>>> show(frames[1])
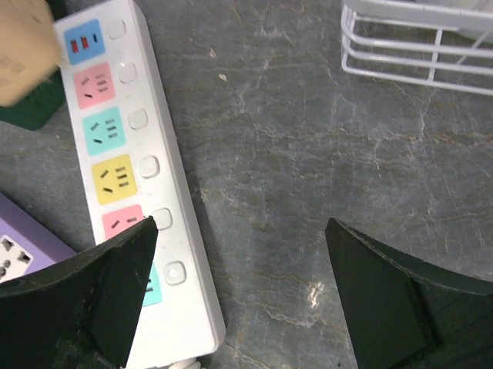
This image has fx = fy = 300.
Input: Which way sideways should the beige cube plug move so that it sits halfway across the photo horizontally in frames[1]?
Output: right
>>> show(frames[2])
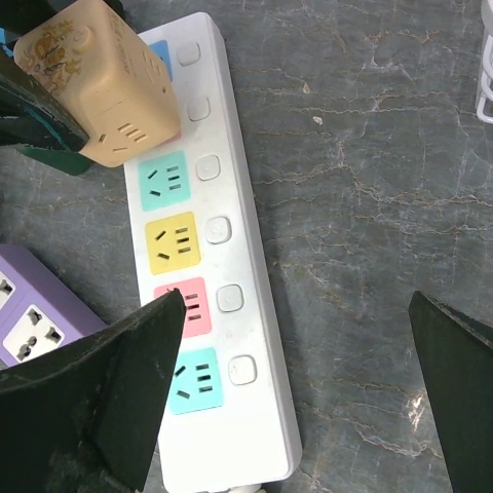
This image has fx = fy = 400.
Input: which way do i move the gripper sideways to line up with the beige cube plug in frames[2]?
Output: left
